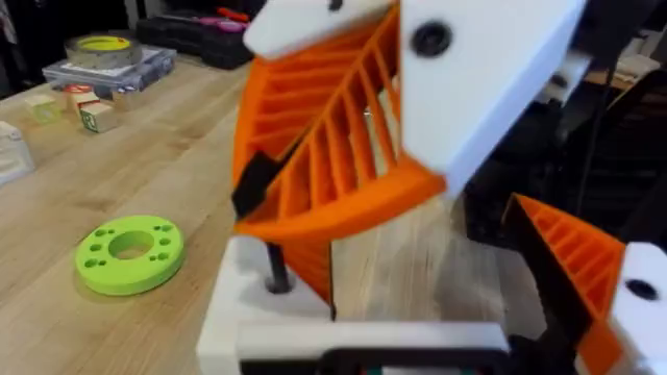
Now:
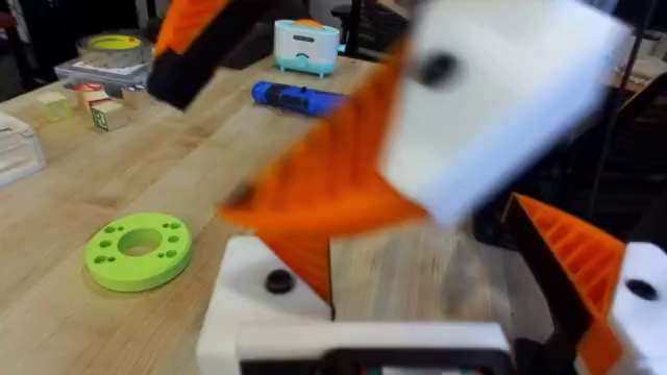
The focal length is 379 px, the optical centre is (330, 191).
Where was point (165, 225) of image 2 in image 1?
[156, 227]
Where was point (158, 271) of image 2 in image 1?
[150, 274]
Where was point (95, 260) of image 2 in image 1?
[85, 264]
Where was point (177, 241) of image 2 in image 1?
[169, 243]
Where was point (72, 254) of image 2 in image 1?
[62, 258]
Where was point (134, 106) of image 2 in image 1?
[124, 108]
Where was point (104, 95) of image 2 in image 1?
[94, 97]
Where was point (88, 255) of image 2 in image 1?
[78, 259]
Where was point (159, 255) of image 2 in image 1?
[151, 258]
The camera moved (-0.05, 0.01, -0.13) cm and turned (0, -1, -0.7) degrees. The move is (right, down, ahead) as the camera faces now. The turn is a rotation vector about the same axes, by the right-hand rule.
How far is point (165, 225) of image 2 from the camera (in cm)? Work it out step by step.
In image 1: (156, 227)
Lens distortion: small
Corrected for the turn = (156, 227) rotated by (0, 1, 0.7) degrees = (164, 225)
Shift in x = 164 - 165 = -1 px, too small to triangulate
Estimated depth: about 37.4 cm
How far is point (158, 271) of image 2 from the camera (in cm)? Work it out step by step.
In image 1: (150, 274)
Lens distortion: small
Corrected for the turn = (150, 274) rotated by (0, 1, 0.7) degrees = (157, 271)
Shift in x = 157 - 158 = -1 px, too small to triangulate
Estimated depth: about 32.8 cm
